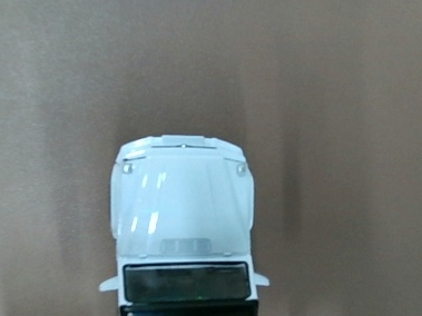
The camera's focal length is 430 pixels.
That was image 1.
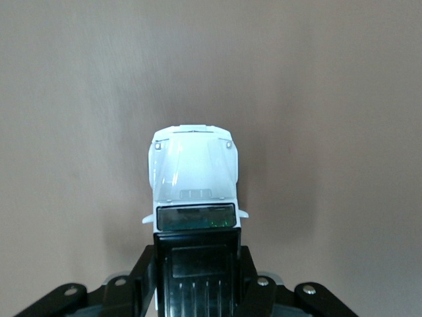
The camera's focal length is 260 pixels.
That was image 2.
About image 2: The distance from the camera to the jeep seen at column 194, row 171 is 0.140 metres.
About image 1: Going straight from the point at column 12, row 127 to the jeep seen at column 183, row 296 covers 0.089 metres.
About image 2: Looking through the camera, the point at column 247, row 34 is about 0.157 metres away.
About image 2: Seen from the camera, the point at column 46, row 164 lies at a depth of 0.151 metres.
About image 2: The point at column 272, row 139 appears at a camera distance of 0.166 metres.
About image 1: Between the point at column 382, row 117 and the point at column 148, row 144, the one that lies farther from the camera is the point at column 382, row 117.
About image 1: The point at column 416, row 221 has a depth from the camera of 0.184 metres.
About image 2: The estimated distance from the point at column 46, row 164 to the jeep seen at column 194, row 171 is 0.090 metres.
